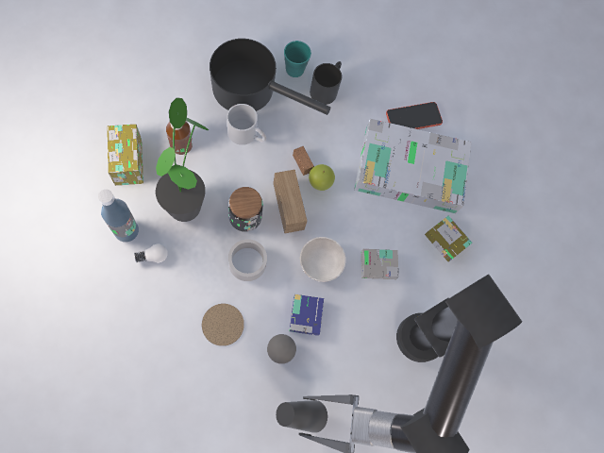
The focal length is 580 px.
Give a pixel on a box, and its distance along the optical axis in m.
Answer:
(303, 160), 1.480 m

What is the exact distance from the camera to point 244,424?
1301mm

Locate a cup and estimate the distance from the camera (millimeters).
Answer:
(302, 415), 1206 millimeters

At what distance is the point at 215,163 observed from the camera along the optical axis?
4.896ft

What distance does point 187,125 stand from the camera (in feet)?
4.652

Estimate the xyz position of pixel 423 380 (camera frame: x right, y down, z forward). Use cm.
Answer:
(28.4, 36.1, 137.1)

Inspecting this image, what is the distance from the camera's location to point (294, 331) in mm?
1367

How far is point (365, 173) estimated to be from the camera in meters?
1.462

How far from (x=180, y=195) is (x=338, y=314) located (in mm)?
467

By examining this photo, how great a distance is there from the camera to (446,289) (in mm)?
1447

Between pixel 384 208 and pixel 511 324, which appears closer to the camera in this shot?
pixel 511 324

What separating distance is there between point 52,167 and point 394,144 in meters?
0.863

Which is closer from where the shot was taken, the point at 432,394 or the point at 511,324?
the point at 511,324

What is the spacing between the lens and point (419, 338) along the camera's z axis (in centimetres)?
130.0

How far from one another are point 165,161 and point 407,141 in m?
0.642

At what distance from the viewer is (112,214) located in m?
1.250

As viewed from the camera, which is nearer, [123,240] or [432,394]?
[432,394]

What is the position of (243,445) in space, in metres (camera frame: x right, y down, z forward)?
(-0.131, 0.485, 1.287)

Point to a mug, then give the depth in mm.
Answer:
[243, 121], 1534 mm

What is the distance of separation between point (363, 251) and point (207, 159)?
464 millimetres
